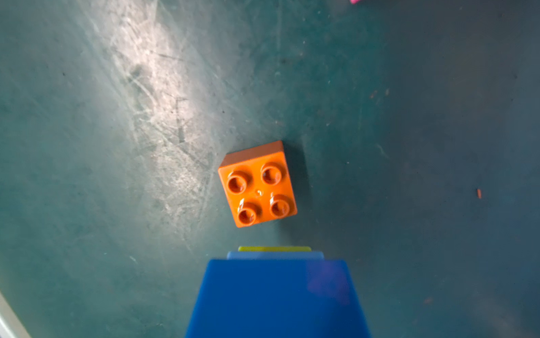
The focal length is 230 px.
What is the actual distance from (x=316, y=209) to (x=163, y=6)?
0.391 feet

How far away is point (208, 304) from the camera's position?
0.208 feet

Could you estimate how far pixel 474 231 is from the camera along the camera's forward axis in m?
0.140

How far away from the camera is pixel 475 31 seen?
0.351ft

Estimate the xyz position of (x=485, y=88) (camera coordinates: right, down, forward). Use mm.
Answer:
(106, -37, 115)

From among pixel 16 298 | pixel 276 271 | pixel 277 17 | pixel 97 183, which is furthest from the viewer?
pixel 16 298

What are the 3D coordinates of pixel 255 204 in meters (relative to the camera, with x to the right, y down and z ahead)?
(-0.007, 0.017, 0.114)

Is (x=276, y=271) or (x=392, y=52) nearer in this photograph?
(x=276, y=271)

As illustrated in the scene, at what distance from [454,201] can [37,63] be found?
22.7cm

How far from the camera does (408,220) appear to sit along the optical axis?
0.447 ft

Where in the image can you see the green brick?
[274,249]

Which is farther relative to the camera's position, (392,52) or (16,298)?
(16,298)

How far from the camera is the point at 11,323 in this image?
0.158m

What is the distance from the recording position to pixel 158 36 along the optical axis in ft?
0.344

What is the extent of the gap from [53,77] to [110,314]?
0.469 feet

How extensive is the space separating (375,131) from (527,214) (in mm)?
109

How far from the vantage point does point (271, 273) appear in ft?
0.237

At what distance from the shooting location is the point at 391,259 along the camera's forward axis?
14.5 cm

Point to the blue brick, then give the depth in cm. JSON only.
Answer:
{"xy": [280, 318], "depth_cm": 6.1}
